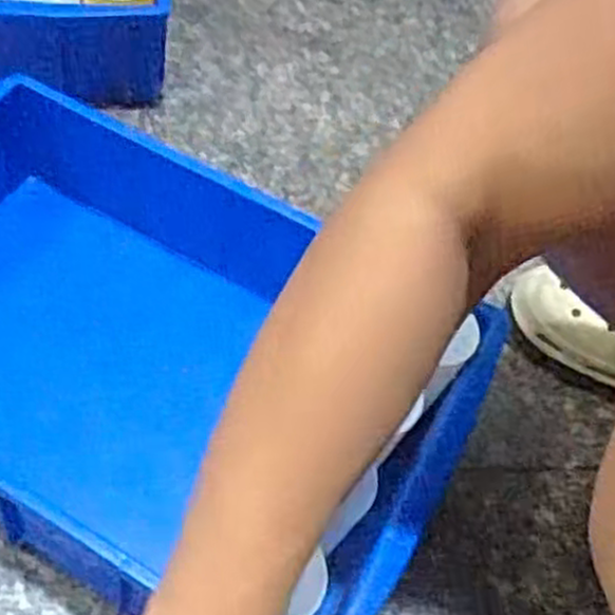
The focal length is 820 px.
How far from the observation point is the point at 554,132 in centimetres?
27.0

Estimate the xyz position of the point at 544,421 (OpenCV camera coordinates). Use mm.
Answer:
(167, 82, 621)

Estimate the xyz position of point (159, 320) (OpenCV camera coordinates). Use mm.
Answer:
(-114, 10, 613)

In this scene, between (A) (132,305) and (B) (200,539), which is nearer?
(B) (200,539)

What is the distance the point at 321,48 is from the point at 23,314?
427 millimetres

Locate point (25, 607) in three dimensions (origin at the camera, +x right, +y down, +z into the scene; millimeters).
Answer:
(-173, 185, 479)

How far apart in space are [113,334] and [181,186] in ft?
0.418

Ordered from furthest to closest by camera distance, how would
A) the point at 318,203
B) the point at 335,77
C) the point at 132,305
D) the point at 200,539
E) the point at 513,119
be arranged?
the point at 335,77, the point at 318,203, the point at 132,305, the point at 200,539, the point at 513,119

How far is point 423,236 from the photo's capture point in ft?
0.941

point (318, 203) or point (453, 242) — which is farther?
point (318, 203)

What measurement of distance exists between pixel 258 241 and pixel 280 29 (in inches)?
12.71

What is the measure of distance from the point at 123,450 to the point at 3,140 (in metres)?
0.247

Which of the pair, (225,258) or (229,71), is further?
(229,71)

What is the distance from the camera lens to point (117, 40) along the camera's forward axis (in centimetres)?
70.1

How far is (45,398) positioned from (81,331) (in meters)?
0.069

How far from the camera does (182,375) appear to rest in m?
0.583

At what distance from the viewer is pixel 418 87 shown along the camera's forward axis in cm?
83.5

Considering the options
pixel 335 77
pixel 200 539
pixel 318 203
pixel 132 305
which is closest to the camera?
pixel 200 539

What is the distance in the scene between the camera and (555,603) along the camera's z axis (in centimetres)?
54.6

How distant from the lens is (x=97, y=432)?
1.773ft

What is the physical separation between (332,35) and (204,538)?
662mm

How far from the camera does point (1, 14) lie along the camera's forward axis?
0.649 m

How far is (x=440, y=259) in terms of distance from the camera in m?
0.290
